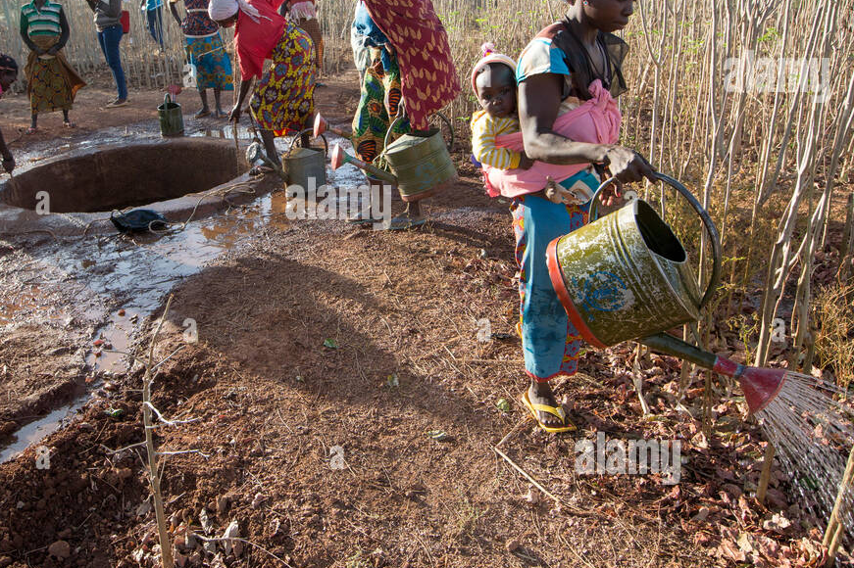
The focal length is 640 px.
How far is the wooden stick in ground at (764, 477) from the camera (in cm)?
187.4
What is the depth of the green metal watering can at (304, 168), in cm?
428.5
